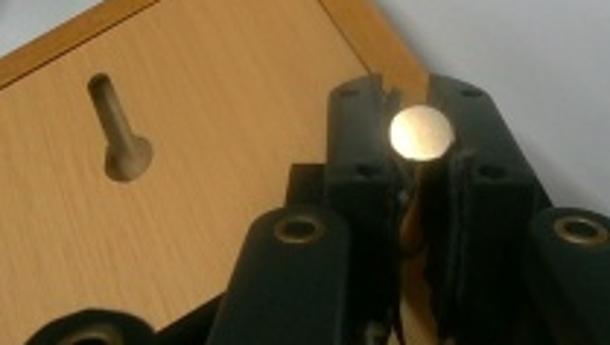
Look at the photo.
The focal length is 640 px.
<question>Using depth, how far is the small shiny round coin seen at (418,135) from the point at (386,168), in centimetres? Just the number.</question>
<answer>0.8</answer>
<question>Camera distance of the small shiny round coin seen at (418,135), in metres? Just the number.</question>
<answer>0.084</answer>
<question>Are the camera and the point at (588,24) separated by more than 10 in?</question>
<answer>No.</answer>
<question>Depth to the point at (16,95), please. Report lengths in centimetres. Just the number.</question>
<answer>12.8</answer>
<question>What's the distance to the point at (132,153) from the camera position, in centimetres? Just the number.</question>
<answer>11.2</answer>
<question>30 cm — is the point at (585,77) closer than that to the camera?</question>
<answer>Yes.</answer>
